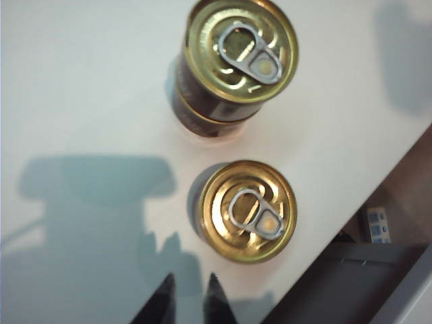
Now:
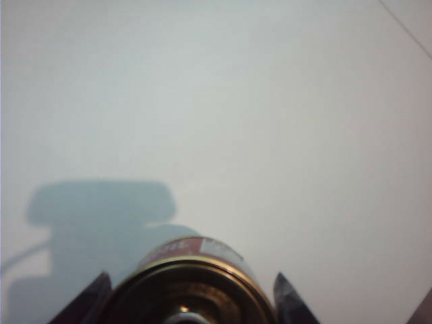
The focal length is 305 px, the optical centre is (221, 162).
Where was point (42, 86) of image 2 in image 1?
out of view
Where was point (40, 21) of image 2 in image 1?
out of view
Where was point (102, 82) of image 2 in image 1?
out of view
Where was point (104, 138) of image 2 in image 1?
out of view
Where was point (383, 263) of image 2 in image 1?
[399, 89]
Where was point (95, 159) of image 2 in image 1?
out of view
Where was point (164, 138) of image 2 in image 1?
out of view
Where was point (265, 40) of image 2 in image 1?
out of view
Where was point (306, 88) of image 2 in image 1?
out of view
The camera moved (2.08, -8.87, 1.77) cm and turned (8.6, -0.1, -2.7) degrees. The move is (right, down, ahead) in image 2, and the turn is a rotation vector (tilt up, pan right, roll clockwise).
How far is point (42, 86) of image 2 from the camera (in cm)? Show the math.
Same point in image 1: out of view, so can't triangulate
Depth by eye: about 20.6 cm
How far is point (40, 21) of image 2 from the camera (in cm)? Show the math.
Same point in image 1: out of view, so can't triangulate
Depth by eye: about 21.8 cm
